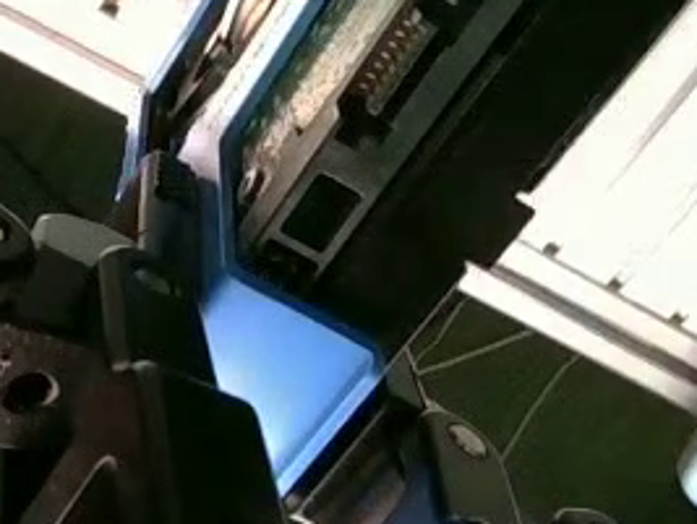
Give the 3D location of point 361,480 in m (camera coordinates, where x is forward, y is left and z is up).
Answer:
(0.131, -0.001, -0.028)

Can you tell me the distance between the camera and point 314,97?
0.137 meters

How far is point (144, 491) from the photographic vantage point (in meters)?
0.082

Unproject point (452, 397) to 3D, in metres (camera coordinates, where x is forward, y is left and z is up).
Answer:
(1.618, -0.154, -0.209)

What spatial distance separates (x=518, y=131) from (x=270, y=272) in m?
0.033

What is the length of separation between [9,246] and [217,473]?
0.036 meters

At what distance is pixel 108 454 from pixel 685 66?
0.448 m

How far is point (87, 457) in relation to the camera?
0.094m

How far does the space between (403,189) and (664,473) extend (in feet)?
5.659

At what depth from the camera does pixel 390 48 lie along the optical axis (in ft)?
0.404

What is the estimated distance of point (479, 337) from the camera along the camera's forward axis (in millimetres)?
1568

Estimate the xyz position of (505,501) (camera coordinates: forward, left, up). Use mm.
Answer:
(122, -18, -28)

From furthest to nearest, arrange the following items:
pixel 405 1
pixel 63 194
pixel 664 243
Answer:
1. pixel 63 194
2. pixel 664 243
3. pixel 405 1

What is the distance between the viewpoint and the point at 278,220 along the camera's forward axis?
0.418ft

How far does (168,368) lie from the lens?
0.101 meters

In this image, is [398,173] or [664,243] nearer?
[398,173]

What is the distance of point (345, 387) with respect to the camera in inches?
5.13

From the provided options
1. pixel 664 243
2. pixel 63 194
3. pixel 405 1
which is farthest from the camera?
pixel 63 194

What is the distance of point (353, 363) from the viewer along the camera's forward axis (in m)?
0.129

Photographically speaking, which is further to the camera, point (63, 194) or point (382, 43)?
point (63, 194)

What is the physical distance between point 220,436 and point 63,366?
26mm

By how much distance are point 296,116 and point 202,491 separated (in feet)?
0.228

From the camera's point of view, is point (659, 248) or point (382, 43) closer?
point (382, 43)
